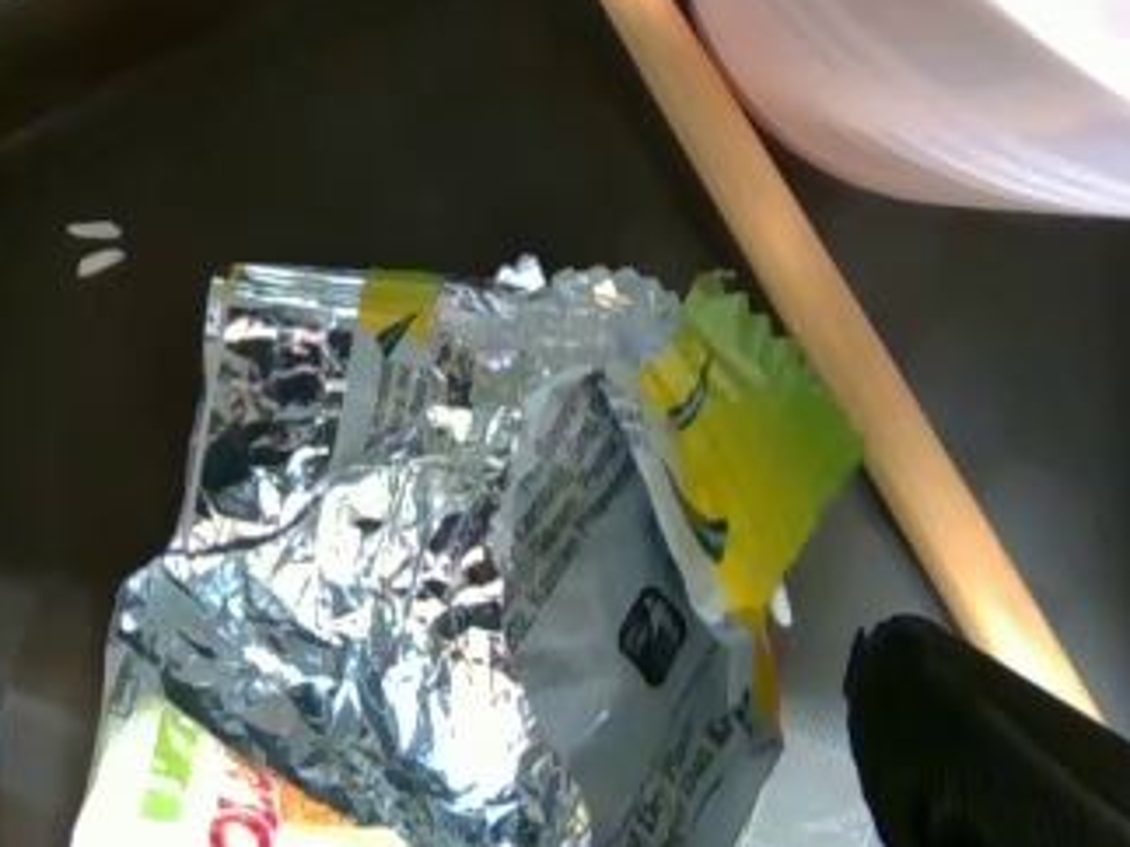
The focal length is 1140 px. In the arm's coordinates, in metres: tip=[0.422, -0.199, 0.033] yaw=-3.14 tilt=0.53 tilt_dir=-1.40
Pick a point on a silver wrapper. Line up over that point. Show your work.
Silver wrapper: pixel (327, 614)
Going straight down, the gripper lands at: (424, 647)
Offset right in the picture ≈ -0.009 m
Offset up in the picture ≈ 0.003 m
Picture right, in the arm's axes = (cos(yaw), sin(yaw)) = (cos(-3.14), sin(-3.14)) = (-1.000, -0.002)
Picture up, in the arm's axes = (-sin(yaw), cos(yaw)) = (0.002, -1.000)
Move = offset right × picture right + offset up × picture up = -0.009 × (-1.000, -0.002) + 0.003 × (0.002, -1.000) = (0.009, -0.003) m
Goal = tip + move = (0.422, -0.199) + (0.009, -0.003) = (0.431, -0.202) m
Length of the move = √(0.009² + (-0.003)²) = 0.009 m
Lined up to begin with (within 0.02 m)? 0.009 < 0.02, so yes
